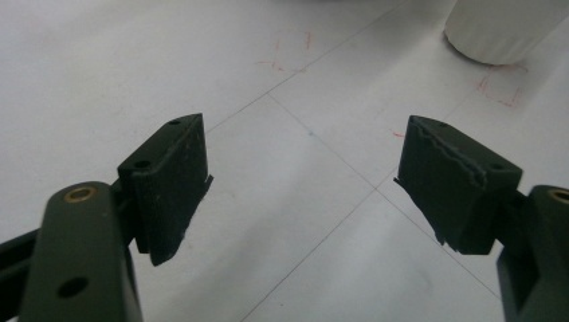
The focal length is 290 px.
Operator: Report the depth value at the spot at pixel (51, 24). I need it in centimeters. Roughly is fine.
Robot: 22 cm
Operator: Report the depth value at the spot at pixel (358, 215). I need it in centimeters. Roughly is fine.
Robot: 15 cm
Operator: Report the depth value at the spot at pixel (171, 22). I need it in centimeters. Roughly is fine.
Robot: 22 cm
Operator: Report the depth value at the spot at pixel (521, 290). I need it in centimeters. Roughly is fine.
Robot: 6 cm
Operator: Report the depth value at the spot at pixel (486, 216). I need it in centimeters. Roughly is fine.
Robot: 8 cm
Operator: Report the depth value at the spot at pixel (279, 187). I need it in centimeters. Roughly is fine.
Robot: 16 cm
